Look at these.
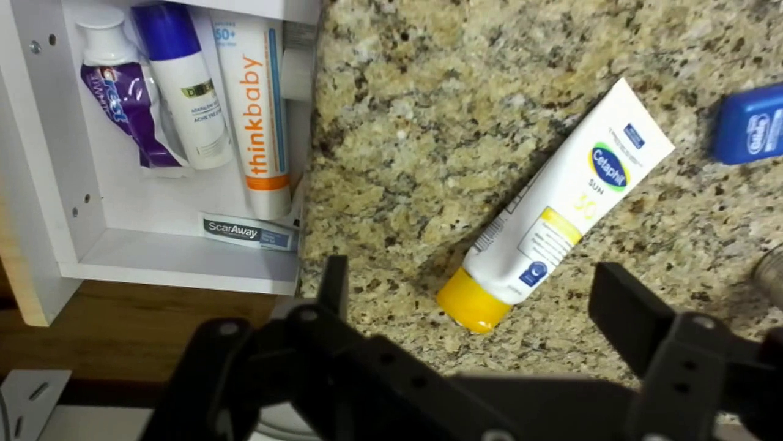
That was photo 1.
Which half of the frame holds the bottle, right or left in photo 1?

left

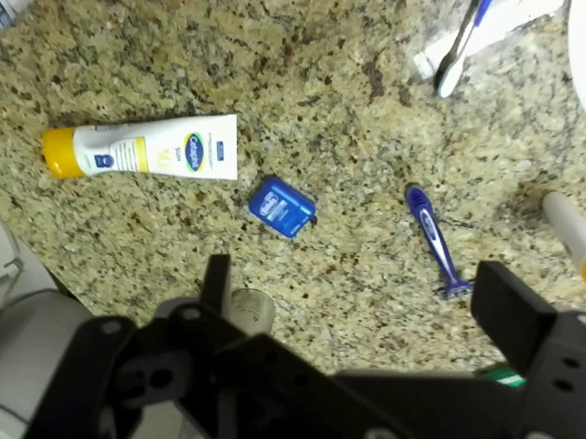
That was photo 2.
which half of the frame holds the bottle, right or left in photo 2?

right

